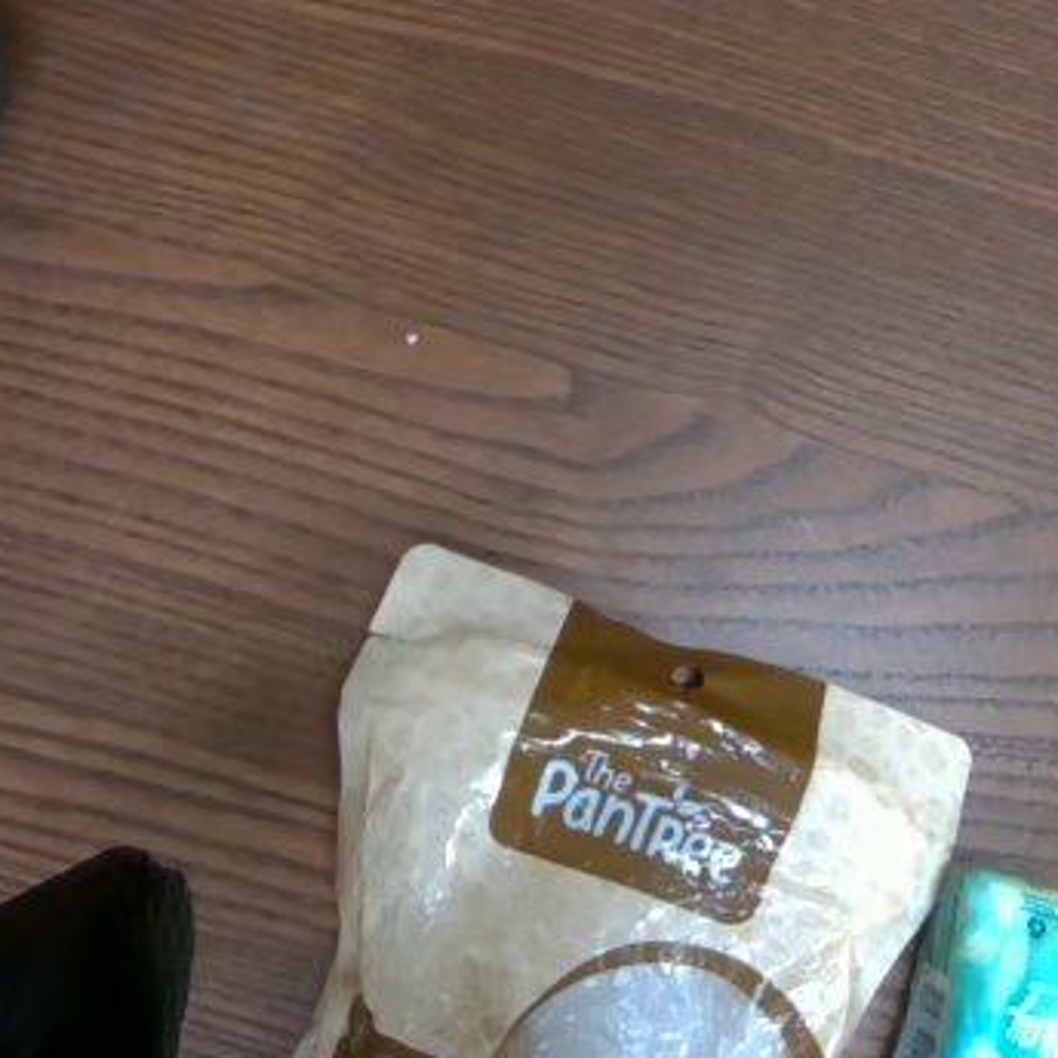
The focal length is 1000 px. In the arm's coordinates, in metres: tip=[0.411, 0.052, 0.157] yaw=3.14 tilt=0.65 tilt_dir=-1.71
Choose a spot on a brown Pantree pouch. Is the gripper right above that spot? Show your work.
Brown Pantree pouch: at (650, 819)
Where the gripper would land: (591, 812)
Offset right in the image ≈ 0.014 m
Offset up in the image ≈ -0.001 m
Image right, in the arm's axes = (cos(yaw), sin(yaw)) = (cos(3.14), sin(3.14)) = (-1.000, 0.002)
Image up, in the arm's axes = (-sin(yaw), cos(yaw)) = (-0.002, -1.000)
Move = offset right × image right + offset up × image up = 0.014 × (-1.000, 0.002) + (-0.001) × (-0.002, -1.000) = (-0.014, 0.001) m
New position = tip + move = (0.411, 0.052) + (-0.014, 0.001) = (0.397, 0.053) m
Distance to move = √((-0.014)² + 0.001²) = 0.014 m
Lined up (within 0.02 m)? 0.014 < 0.02, so yes
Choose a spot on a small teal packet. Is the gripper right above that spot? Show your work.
Small teal packet: at (1028, 1034)
Where the gripper would land: (591, 812)
Offset right in the image ≈ 0.102 m
Offset up in the image ≈ -0.050 m
Image right, in the arm's axes = (cos(yaw), sin(yaw)) = (cos(3.14), sin(3.14)) = (-1.000, 0.002)
Image up, in the arm's axes = (-sin(yaw), cos(yaw)) = (-0.002, -1.000)
Move = offset right × image right + offset up × image up = 0.102 × (-1.000, 0.002) + (-0.050) × (-0.002, -1.000) = (-0.102, 0.050) m
New position = tip + move = (0.411, 0.052) + (-0.102, 0.050) = (0.309, 0.102) m
Distance to move = √((-0.102)² + 0.050²) = 0.114 m
Lined up (within 0.02 m)? 0.114 ≥ 0.02, so no
